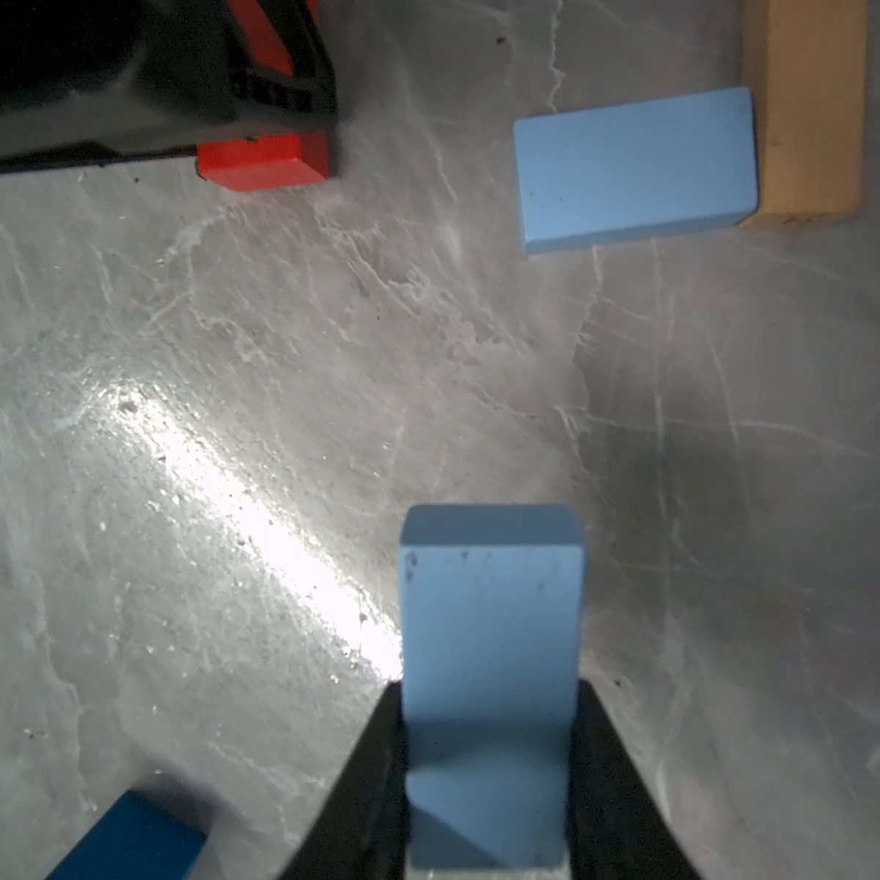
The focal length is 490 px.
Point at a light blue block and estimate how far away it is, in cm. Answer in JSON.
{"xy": [492, 609], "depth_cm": 7.6}
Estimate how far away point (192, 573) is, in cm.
15.2
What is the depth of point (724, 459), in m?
0.14
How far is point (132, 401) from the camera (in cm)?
14.9
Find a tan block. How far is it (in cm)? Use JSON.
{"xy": [804, 115], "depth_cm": 12.4}
